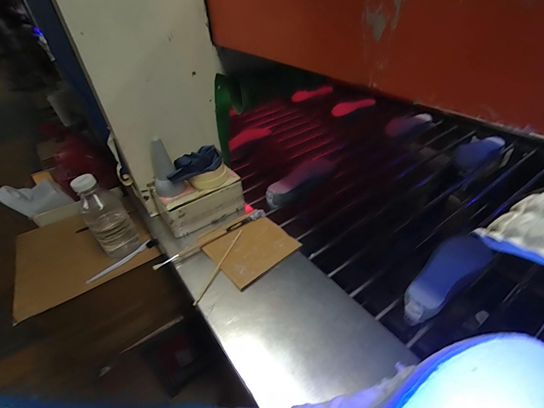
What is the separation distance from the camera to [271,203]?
0.842m

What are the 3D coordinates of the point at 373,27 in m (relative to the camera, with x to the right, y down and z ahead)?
(0.112, -0.196, 0.326)

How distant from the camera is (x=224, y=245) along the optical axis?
66.8 cm

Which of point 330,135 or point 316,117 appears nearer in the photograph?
point 330,135

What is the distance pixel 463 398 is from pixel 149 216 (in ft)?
2.411

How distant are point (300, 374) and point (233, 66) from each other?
655 mm

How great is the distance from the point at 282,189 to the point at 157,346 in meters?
0.726

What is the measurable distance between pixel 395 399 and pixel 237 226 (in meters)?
0.525

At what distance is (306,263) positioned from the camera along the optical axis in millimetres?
617

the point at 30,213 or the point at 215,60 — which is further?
the point at 30,213

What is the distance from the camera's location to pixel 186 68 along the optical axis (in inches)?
27.09

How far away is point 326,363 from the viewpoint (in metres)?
0.458

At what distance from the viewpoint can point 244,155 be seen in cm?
111.3

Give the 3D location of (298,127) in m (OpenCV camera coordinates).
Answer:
(0.118, -0.337, 1.295)

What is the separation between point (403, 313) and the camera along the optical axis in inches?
21.97

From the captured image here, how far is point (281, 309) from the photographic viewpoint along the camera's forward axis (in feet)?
1.764

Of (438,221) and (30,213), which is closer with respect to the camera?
(438,221)

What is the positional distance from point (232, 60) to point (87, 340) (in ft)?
2.698

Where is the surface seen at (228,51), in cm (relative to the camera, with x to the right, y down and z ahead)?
(-10.3, -35.6, 68.9)

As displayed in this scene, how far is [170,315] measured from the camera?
3.088 feet

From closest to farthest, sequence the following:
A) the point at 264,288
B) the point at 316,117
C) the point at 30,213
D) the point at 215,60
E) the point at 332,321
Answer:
1. the point at 332,321
2. the point at 264,288
3. the point at 215,60
4. the point at 30,213
5. the point at 316,117

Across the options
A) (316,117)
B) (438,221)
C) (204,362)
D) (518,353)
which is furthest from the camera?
(316,117)

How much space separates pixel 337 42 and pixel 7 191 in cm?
98.8
